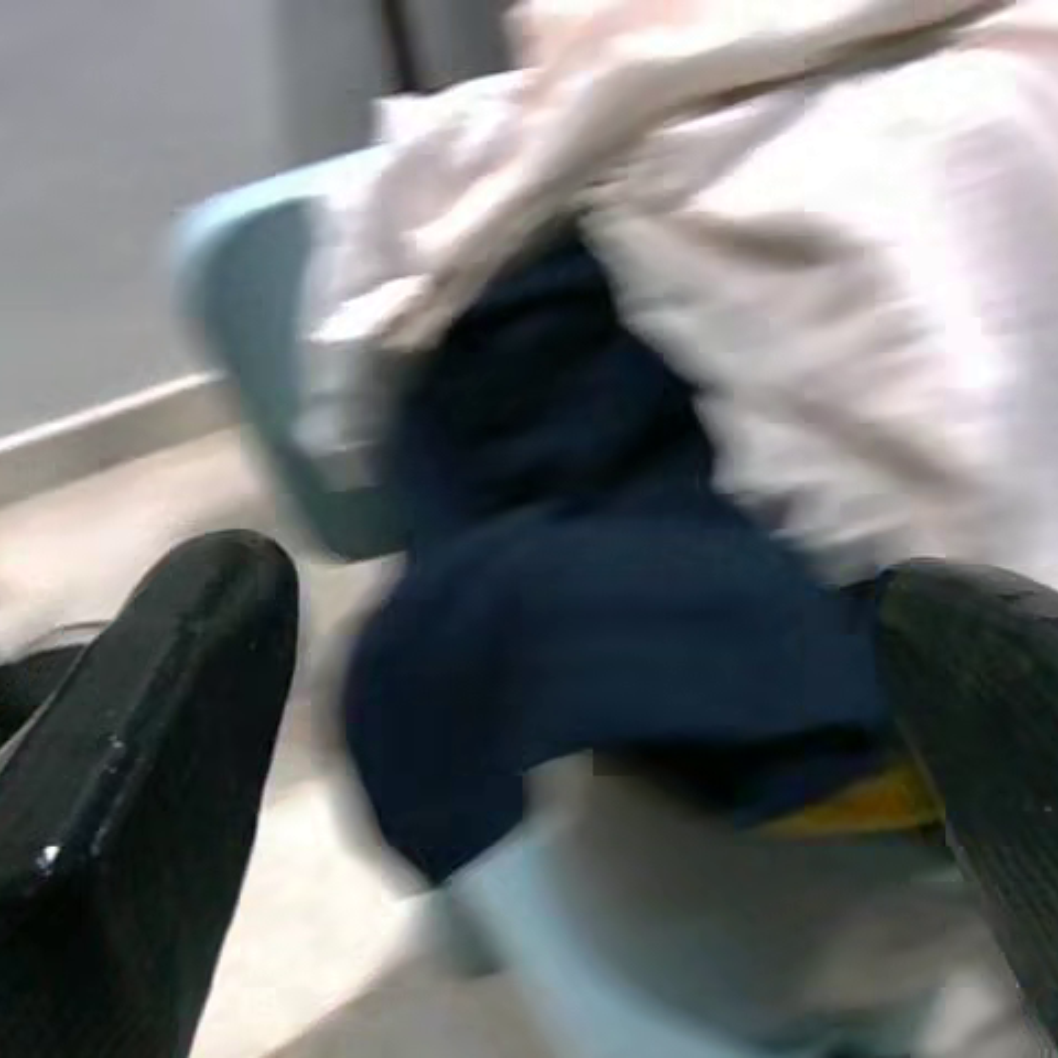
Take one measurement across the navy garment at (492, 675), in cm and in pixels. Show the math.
Actual span ≈ 13.8 cm
Edges: (362, 778), (718, 498)
Apparent span = √((718 - 362)² + (778 - 498)²) = 453 px
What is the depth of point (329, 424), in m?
0.389
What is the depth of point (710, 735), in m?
0.197
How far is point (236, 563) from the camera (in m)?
0.086
